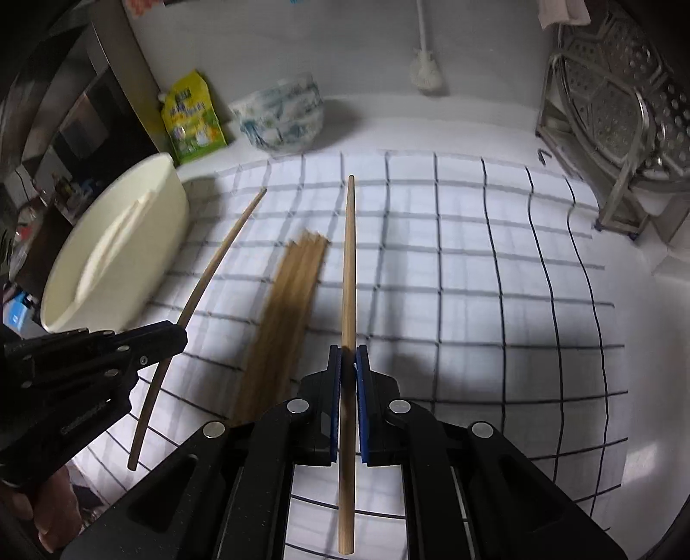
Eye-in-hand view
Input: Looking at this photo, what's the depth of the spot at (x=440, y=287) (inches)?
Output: Roughly 7.4 inches
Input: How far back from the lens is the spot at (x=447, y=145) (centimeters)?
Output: Roughly 28.7 centimeters
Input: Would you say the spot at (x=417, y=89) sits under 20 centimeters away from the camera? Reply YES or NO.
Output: NO
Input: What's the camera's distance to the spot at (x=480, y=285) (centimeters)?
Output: Roughly 18.1 centimeters
